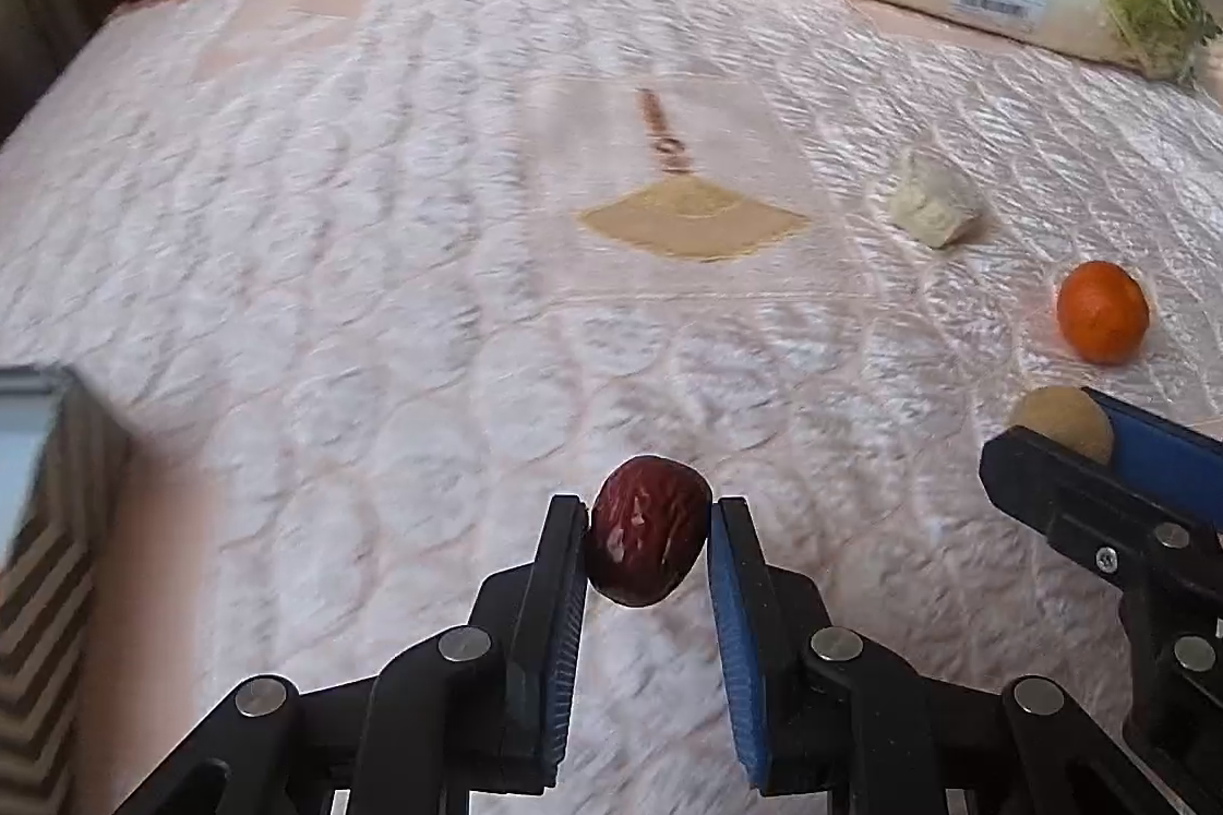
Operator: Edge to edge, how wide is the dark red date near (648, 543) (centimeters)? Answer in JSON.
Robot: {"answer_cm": 2.1}
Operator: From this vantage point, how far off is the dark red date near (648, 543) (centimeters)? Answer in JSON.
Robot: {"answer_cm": 11.2}
